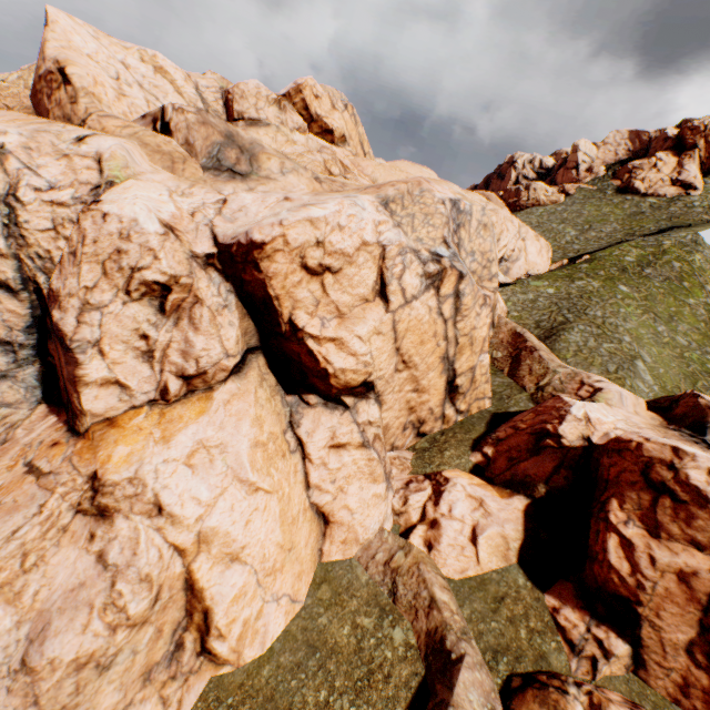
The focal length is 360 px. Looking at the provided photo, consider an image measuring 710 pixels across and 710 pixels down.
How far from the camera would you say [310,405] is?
18234 mm

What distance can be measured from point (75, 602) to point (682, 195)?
91529mm

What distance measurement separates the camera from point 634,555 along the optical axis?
1383 centimetres

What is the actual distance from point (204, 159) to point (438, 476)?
24683mm

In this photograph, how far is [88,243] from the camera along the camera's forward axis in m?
15.4

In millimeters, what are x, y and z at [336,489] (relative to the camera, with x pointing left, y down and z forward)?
(893, 6579, 17328)

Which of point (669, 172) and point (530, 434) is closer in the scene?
point (530, 434)

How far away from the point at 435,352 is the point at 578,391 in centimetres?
1214

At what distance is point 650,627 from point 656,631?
171mm

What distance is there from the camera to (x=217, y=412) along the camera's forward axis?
51.3 feet

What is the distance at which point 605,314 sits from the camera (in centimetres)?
3309

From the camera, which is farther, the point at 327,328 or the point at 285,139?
the point at 285,139

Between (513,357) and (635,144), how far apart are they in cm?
7852

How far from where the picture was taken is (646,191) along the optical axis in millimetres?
65812

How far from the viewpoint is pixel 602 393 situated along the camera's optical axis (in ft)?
79.2

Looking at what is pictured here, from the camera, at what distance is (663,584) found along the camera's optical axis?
42.6 ft

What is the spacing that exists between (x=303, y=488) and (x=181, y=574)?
5931mm

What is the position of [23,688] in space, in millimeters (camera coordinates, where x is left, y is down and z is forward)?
(9161, 9222, 9820)

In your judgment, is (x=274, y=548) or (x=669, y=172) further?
(x=669, y=172)

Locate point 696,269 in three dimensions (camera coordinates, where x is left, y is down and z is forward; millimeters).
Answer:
(-38438, -9688, 40000)

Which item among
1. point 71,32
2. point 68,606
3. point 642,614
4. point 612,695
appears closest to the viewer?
point 68,606

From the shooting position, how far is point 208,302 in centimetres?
1619

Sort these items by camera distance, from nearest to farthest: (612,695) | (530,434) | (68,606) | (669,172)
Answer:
(68,606) → (612,695) → (530,434) → (669,172)
